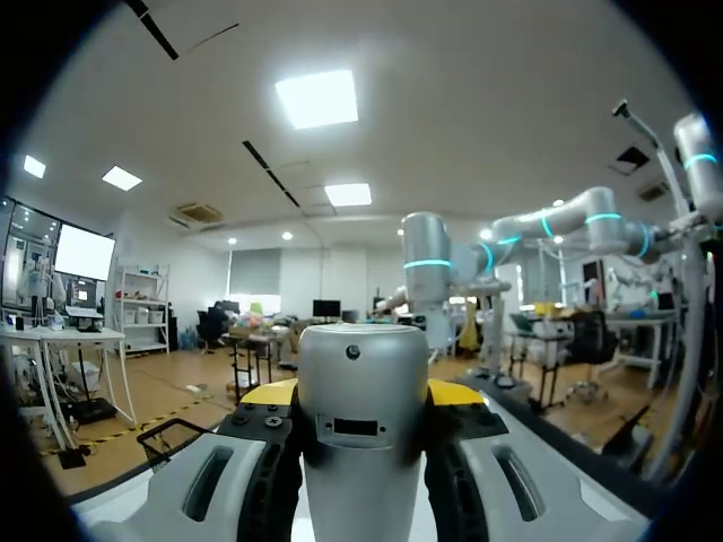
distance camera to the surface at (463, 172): 2.64 m.
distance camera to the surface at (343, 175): 2.82 m.
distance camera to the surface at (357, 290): 5.04 m.
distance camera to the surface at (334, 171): 2.70 m.
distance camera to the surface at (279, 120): 1.73 m.
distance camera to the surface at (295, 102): 1.46 m.
